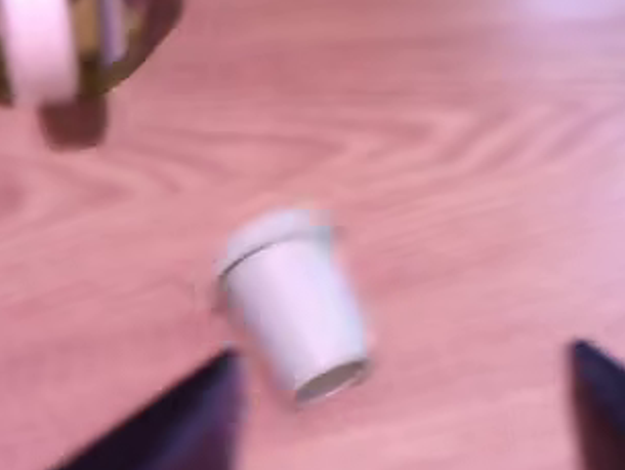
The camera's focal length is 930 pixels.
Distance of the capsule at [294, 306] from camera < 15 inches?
yes
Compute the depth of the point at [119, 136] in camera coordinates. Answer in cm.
31.1 centimetres
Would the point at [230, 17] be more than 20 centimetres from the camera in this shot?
yes
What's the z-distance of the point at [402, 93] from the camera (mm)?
340 millimetres
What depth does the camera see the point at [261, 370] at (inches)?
10.1 inches
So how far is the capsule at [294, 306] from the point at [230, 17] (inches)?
6.3 inches
